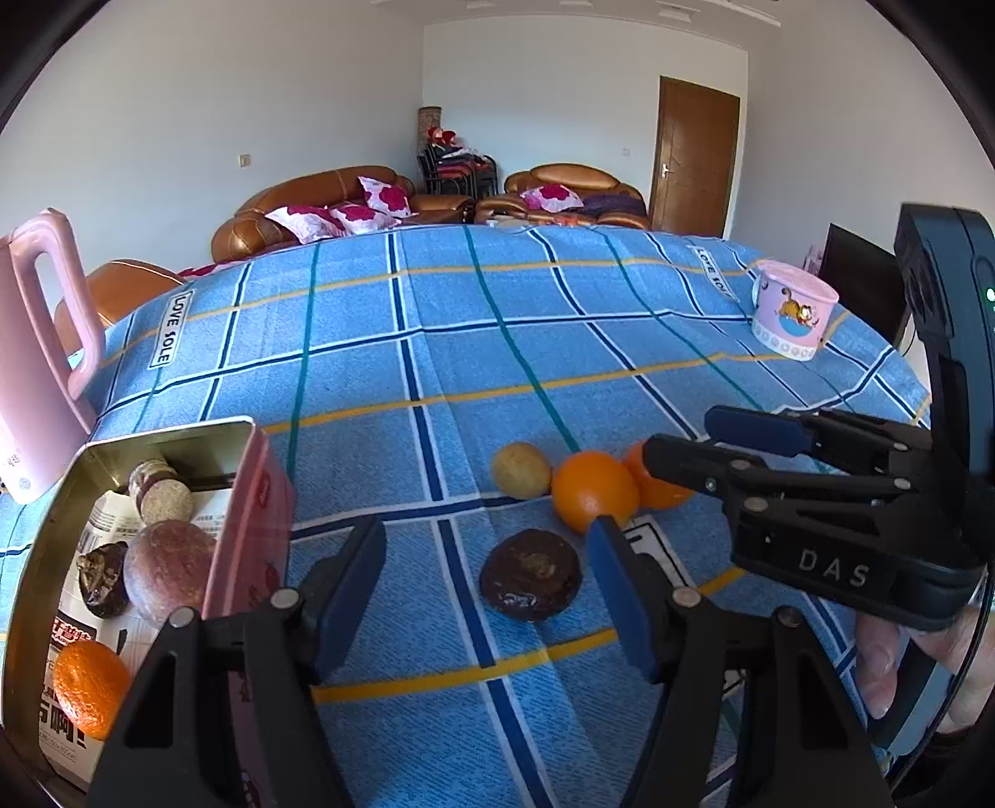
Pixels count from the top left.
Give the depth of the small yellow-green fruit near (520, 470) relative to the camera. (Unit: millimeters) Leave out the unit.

168

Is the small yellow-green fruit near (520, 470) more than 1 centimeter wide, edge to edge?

Yes

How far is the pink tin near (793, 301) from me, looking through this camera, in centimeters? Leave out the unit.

27.4

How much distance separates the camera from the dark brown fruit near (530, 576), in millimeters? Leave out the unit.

126

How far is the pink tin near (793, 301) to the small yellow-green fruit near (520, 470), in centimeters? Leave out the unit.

34.2

